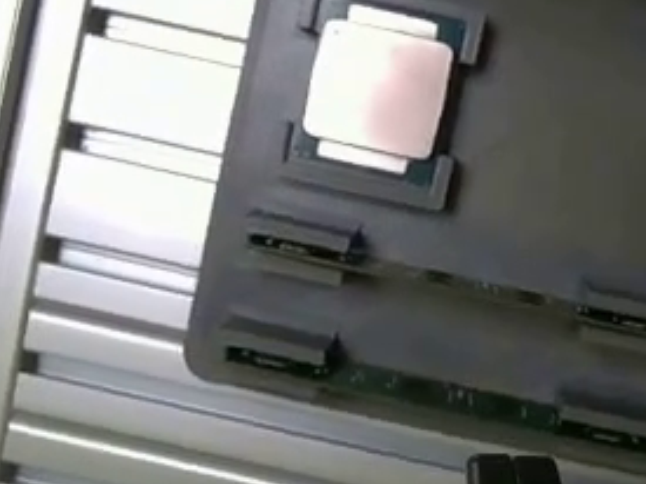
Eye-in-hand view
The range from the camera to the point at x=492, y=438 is 312 mm.
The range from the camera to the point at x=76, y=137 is 333 mm.
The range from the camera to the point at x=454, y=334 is 305 mm.
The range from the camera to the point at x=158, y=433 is 333 mm.
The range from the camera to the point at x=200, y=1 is 319 mm.
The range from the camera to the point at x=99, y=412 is 336 mm.
